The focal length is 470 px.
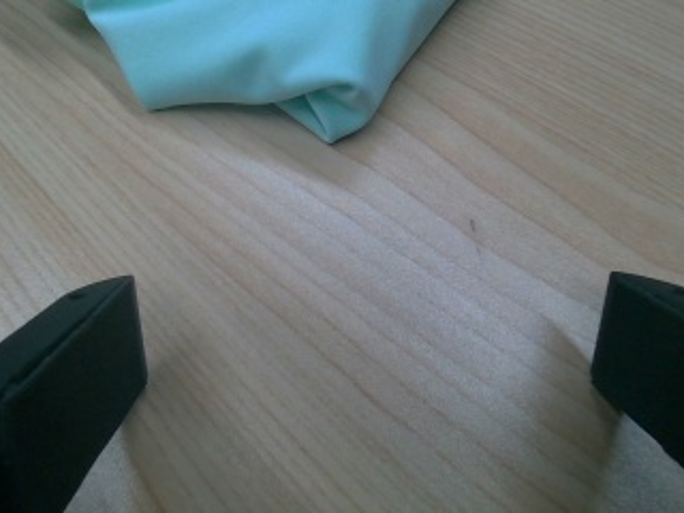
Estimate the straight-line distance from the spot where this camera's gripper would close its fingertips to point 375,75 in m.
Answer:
0.051

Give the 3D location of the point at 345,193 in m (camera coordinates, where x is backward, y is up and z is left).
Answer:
(-0.117, 0.016, -0.001)

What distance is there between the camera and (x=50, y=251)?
106 mm

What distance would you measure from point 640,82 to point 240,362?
0.137 metres

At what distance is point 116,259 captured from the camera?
0.106 metres

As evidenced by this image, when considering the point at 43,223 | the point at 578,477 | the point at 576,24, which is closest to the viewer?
the point at 578,477

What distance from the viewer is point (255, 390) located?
94 mm

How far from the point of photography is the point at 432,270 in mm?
108

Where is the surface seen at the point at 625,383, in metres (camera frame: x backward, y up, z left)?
(-0.079, -0.021, -0.047)

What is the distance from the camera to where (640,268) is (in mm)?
110

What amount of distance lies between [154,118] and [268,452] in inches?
3.63

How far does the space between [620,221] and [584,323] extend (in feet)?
0.100

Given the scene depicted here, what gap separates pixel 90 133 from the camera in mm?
123

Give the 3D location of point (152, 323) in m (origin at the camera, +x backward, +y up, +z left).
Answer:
(-0.100, -0.015, 0.041)

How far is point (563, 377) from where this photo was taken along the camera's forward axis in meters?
0.098

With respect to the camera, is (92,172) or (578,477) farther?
(92,172)

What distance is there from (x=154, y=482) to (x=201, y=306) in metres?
0.035

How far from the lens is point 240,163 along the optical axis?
120 mm

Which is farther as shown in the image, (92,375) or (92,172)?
(92,172)

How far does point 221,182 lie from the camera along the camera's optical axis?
0.384 ft

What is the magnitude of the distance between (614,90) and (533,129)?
30mm

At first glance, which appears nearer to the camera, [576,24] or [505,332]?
[505,332]

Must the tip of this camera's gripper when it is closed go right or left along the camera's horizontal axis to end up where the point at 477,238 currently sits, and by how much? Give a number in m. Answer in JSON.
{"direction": "right", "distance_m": 0.028}

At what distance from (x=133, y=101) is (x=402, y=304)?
0.309 ft

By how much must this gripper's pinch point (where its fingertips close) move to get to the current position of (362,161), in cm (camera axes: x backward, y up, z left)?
(-0.9, 3.1, -0.1)

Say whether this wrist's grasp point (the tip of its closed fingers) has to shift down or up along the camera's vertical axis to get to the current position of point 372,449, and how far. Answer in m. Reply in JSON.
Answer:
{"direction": "down", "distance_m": 0.031}

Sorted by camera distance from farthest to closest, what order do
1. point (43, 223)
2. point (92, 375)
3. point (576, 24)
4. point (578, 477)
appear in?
point (576, 24) → point (43, 223) → point (578, 477) → point (92, 375)
